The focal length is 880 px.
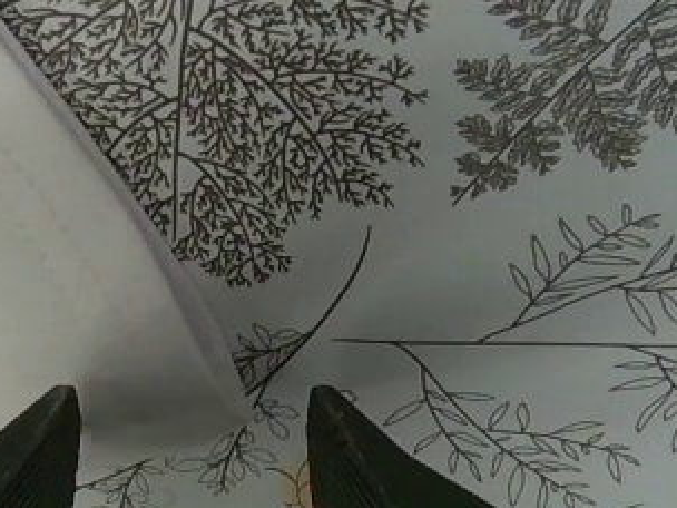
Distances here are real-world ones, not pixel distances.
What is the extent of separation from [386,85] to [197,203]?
34 millimetres

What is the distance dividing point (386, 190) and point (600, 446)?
6.5 cm

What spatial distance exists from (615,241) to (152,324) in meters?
0.08

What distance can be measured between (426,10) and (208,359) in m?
0.07

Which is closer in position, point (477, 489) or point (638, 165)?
point (638, 165)

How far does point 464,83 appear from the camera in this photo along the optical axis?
0.13m

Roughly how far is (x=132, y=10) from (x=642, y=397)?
0.350 ft

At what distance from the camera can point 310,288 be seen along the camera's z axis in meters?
0.15

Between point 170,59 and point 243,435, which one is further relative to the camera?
point 243,435

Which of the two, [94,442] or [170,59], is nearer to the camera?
[170,59]

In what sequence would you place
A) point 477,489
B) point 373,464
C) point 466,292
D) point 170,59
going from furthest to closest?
point 477,489, point 466,292, point 170,59, point 373,464

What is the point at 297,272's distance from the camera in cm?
14.5

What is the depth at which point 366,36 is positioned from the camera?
0.13 m

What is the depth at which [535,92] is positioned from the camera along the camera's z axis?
131 mm

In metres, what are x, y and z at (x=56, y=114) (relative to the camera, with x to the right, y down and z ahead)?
(-0.043, -0.021, 0.130)

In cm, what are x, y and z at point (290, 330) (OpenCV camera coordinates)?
(-0.8, 1.3, 15.1)

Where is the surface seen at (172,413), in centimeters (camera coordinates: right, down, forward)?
(-3.1, 3.0, 15.9)

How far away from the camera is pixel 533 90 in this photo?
131 millimetres

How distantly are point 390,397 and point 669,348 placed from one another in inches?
1.82

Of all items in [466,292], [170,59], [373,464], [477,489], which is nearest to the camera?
[373,464]

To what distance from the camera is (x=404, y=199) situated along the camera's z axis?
5.47 inches

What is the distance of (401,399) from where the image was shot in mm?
159

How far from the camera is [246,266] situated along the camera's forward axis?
0.473 feet
